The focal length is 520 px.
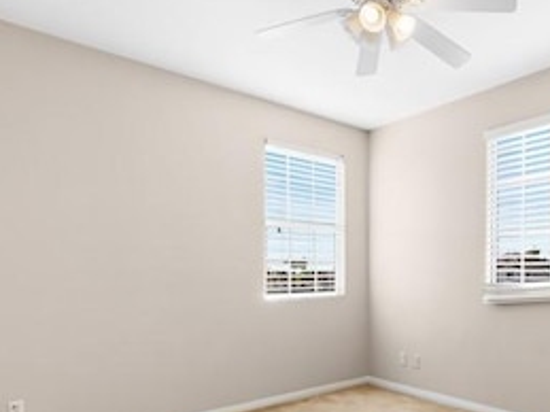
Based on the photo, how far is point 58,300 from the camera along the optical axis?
150 inches

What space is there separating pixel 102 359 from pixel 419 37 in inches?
116

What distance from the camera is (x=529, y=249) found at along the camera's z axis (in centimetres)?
349

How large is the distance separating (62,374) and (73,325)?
311 millimetres

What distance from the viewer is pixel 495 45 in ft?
10.6

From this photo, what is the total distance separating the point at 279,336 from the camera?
458 centimetres

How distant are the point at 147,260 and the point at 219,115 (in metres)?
1.26

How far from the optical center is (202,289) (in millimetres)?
4311

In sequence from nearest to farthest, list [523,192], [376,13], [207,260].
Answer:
[376,13], [523,192], [207,260]

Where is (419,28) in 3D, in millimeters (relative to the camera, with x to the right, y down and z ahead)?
(695, -827, 2431)

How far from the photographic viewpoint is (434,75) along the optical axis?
148 inches

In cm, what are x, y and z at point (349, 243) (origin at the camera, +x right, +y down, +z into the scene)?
(76, 37, 506)

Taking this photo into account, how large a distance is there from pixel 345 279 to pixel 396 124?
1566mm

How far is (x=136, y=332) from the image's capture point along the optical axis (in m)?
4.03

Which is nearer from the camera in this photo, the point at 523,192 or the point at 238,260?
the point at 523,192

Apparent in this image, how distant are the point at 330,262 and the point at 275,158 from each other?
1.09 metres

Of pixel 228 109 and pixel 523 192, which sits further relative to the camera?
pixel 228 109

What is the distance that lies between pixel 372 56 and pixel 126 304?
2466mm

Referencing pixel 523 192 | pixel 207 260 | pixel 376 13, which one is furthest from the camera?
pixel 207 260

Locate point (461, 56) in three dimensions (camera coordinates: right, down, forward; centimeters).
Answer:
(95, -76, 254)

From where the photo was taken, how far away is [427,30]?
2429mm

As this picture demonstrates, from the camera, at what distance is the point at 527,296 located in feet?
11.0

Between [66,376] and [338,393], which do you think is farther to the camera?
[338,393]
